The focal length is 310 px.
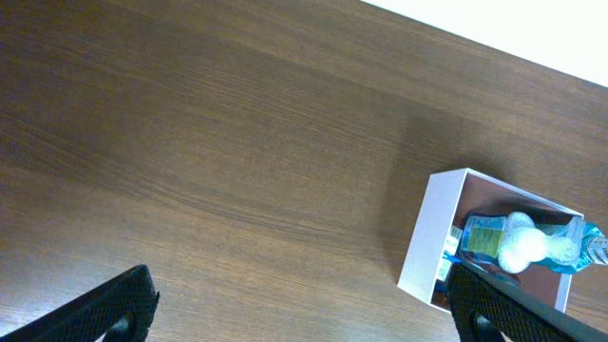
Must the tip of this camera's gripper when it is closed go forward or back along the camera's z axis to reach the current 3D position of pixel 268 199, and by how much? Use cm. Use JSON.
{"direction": "forward", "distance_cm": 37.9}

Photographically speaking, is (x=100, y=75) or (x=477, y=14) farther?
(x=477, y=14)

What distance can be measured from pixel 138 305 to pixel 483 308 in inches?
3.65

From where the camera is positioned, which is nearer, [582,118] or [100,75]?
[100,75]

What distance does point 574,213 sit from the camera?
42.9 centimetres

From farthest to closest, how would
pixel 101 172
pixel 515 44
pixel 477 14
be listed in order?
pixel 515 44 → pixel 477 14 → pixel 101 172

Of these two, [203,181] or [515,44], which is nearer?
[203,181]

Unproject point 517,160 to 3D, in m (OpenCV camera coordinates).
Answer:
(0.371, -0.021, 0.538)

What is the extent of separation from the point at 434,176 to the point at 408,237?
107 mm

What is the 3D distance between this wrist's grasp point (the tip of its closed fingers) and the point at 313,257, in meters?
0.389

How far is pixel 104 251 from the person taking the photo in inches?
17.15

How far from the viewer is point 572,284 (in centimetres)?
52.2

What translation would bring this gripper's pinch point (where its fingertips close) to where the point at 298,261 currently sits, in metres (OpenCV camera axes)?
(-0.011, 0.103, 0.373)

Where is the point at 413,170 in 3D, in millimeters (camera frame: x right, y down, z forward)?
(178, -2, 510)

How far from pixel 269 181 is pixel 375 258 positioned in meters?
0.206

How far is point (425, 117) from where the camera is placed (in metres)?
0.524

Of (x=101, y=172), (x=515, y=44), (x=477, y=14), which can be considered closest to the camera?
(x=101, y=172)

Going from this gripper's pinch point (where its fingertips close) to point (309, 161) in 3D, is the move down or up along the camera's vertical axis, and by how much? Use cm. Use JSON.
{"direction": "up", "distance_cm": 5.0}

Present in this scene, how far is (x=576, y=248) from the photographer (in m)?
0.384

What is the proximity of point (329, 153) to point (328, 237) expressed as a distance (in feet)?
0.431

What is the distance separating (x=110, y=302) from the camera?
2.91 inches

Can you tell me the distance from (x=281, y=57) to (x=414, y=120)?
0.246 metres

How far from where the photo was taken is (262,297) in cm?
45.6

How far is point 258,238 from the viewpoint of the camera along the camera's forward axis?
46.5 cm

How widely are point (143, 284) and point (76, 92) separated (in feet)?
1.628

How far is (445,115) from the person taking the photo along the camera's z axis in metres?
0.530

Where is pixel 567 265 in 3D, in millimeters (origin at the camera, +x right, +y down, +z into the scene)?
(332, 119, 388)
